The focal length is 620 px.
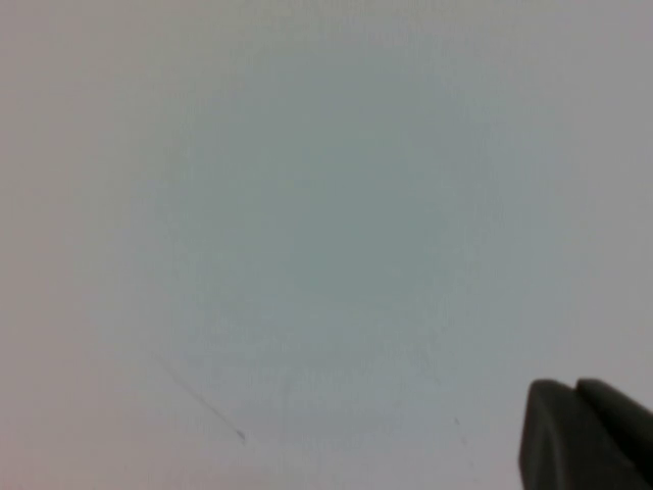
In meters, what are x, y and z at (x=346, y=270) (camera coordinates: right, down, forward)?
(0.018, 0.009, 0.508)

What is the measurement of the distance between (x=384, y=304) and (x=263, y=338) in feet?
0.35

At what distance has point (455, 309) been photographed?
0.50 metres

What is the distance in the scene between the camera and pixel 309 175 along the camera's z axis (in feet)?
1.63

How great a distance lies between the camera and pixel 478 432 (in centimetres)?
51.7

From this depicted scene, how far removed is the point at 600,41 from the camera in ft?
1.49

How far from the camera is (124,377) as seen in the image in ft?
1.79

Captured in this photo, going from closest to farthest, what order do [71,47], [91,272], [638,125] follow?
[638,125], [71,47], [91,272]

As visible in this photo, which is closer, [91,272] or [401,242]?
[401,242]

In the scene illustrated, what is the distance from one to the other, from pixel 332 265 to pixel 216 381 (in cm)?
14.4

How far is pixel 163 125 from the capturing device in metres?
0.51

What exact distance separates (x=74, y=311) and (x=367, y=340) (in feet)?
0.83

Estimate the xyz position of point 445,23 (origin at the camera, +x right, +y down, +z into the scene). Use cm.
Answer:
(9.0, -17.5, 46.5)

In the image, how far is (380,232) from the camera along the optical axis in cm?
49.9

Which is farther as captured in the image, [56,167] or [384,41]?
[56,167]

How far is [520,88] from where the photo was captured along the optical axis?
468mm

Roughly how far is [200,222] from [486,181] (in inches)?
9.19

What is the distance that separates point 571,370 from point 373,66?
285 mm

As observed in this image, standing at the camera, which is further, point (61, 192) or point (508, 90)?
point (61, 192)

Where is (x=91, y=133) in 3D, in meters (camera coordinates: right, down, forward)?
(-0.192, -0.103, 0.513)

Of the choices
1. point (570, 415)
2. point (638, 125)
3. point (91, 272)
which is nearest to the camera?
point (570, 415)

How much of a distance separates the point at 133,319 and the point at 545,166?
361mm

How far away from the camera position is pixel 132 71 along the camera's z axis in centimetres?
50.0
